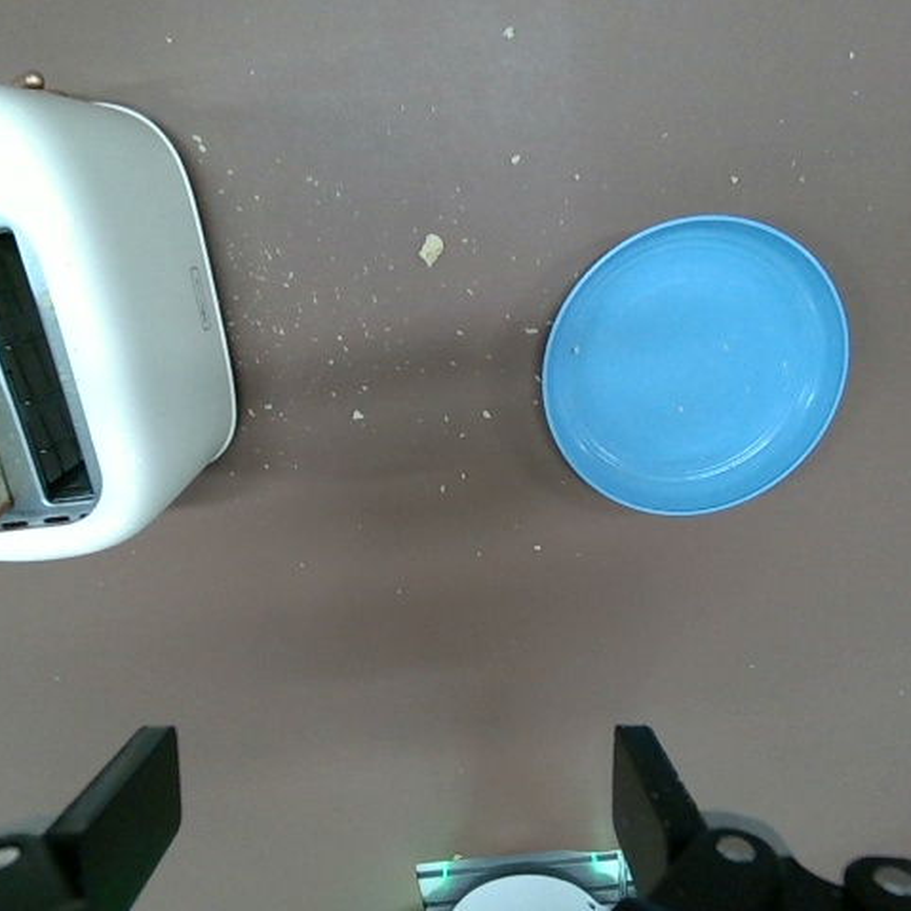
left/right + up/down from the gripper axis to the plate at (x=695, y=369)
The gripper should go 177 millimetres right and 96 millimetres up.
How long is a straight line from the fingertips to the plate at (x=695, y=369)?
It's 395 millimetres.
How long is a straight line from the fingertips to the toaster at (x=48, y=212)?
It's 278 millimetres.
